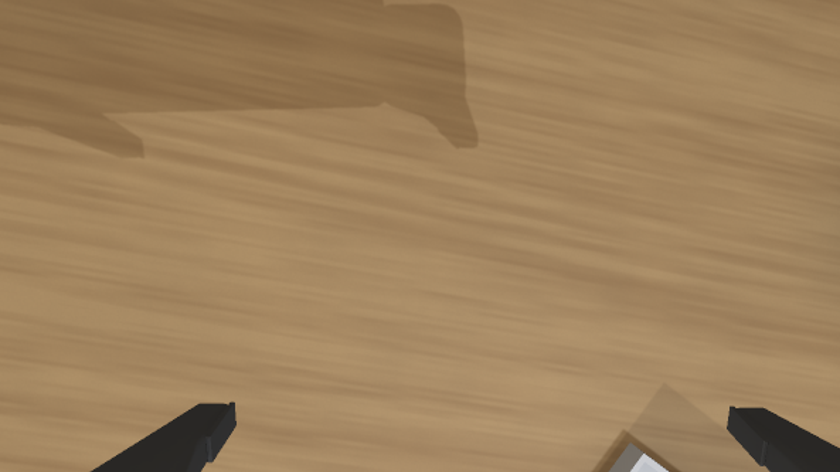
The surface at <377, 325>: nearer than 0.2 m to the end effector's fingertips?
yes

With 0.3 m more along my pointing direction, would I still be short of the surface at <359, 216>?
no

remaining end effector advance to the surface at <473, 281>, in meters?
Looks like 0.126 m.

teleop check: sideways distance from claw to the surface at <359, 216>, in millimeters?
Roughly 41 mm left for the surface at <359, 216>.

